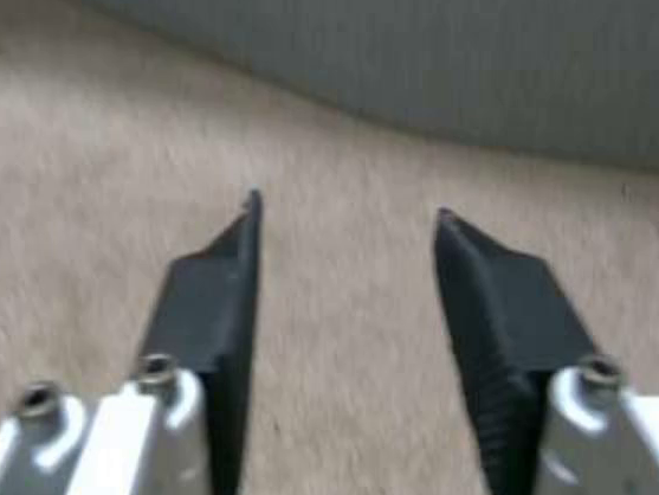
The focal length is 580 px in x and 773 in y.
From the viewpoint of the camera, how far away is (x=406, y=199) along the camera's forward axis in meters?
0.513

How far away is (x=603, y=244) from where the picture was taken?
0.518m

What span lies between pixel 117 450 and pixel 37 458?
18 mm

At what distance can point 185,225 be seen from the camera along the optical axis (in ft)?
1.517

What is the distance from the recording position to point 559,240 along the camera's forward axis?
0.512 m

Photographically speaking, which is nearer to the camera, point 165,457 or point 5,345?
point 165,457

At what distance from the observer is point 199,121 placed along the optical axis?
548 mm

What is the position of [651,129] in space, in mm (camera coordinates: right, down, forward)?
(314, -86, 568)

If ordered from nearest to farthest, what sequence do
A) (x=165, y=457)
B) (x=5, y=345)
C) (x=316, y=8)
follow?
(x=165, y=457)
(x=5, y=345)
(x=316, y=8)

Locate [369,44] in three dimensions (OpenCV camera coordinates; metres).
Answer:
(0.038, -0.143, 0.545)

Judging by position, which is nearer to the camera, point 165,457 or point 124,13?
point 165,457

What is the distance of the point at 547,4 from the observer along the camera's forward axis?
1.658 feet

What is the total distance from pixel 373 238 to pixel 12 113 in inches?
13.59

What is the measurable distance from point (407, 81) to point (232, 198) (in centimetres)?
19.3

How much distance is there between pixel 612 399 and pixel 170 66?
584 millimetres

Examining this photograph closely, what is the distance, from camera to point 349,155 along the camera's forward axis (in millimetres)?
542

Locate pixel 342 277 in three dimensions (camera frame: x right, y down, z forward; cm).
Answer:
(1.0, 1.8, 44.4)

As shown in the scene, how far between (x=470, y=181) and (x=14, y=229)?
39.4cm

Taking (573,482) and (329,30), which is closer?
(573,482)

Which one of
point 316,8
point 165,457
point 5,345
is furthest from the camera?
point 316,8

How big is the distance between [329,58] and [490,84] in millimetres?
154

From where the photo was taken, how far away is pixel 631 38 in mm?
522

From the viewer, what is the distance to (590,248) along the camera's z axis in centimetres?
51.2
